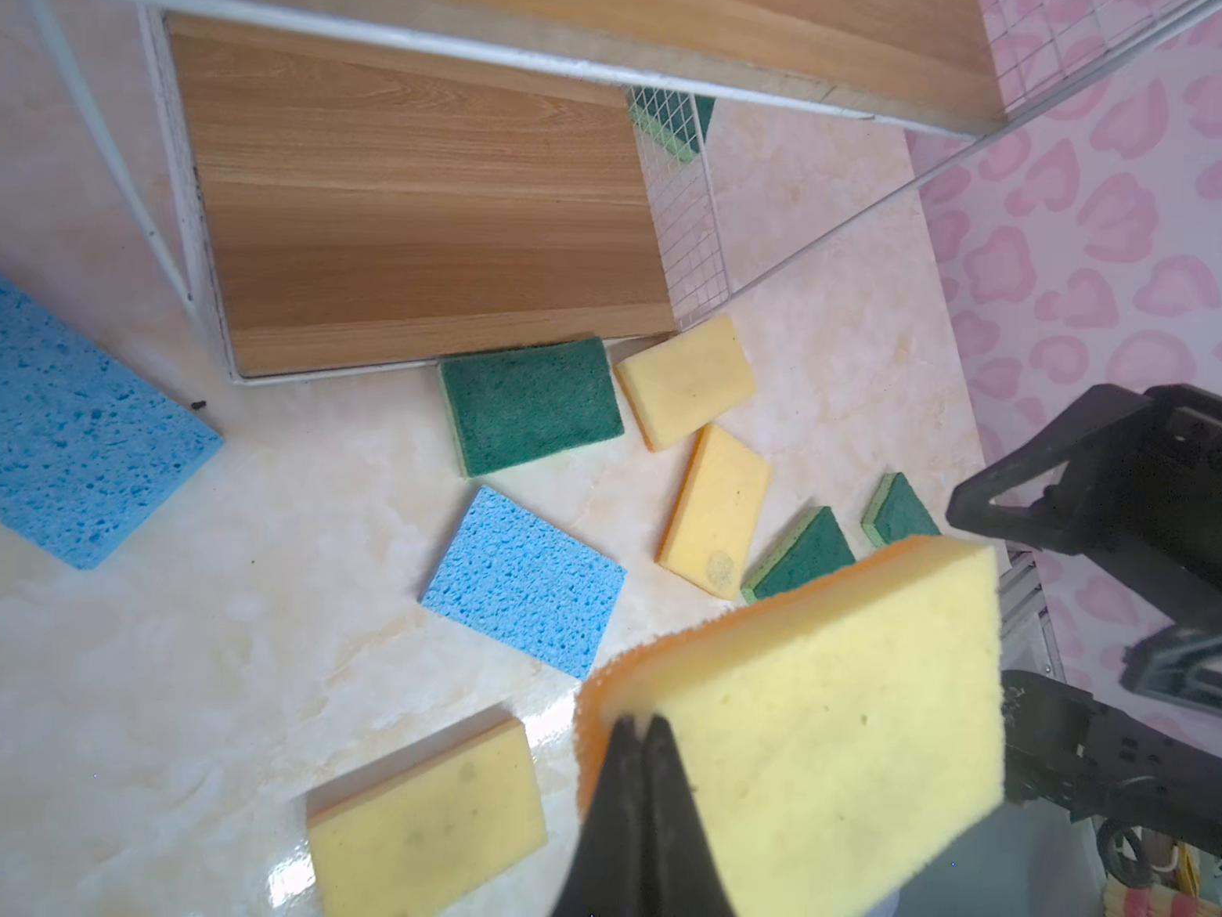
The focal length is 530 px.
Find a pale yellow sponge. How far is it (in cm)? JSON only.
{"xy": [686, 380], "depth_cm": 41.3}
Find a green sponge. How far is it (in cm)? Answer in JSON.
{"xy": [529, 399], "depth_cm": 34.5}
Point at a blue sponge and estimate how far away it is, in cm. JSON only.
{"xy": [39, 432], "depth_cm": 23.1}
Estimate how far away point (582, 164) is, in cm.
39.7
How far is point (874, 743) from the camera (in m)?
0.115
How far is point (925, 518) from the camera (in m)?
0.557
